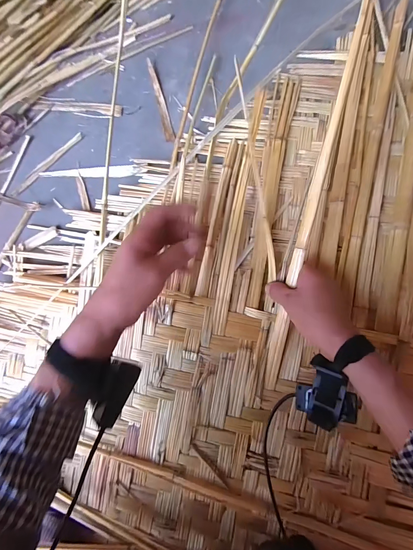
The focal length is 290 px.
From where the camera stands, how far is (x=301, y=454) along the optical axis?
411 mm

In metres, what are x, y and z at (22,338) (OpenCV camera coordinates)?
(-0.295, 0.102, 0.457)

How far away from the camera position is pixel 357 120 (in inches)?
16.94

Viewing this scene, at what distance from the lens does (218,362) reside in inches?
16.59

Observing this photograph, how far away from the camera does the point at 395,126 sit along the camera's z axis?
43.4cm

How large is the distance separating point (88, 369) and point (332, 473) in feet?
1.227

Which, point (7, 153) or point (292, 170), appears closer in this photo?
point (292, 170)

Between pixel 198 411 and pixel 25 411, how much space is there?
248mm

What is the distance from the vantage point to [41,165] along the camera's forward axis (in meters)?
0.487

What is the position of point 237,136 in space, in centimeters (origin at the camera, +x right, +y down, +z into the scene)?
(4.8, -21.8, 44.7)

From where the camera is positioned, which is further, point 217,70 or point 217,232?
point 217,70

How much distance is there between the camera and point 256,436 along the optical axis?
16.45 inches

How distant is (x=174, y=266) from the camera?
29.8cm

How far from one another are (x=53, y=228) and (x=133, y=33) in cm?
36.0

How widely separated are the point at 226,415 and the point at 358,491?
0.684 feet

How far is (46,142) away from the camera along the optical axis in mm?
491

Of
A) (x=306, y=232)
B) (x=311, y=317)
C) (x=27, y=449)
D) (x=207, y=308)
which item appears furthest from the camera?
(x=207, y=308)

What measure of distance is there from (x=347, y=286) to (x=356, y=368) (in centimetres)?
15.3

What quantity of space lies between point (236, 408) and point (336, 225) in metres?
0.305

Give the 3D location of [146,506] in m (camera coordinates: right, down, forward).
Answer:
(-0.092, 0.350, 0.432)

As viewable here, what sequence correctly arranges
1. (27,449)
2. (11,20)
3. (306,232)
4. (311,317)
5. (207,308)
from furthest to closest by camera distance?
(11,20) → (207,308) → (306,232) → (311,317) → (27,449)

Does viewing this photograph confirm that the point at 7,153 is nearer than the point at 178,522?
No

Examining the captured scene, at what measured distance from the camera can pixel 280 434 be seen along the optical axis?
0.415 m
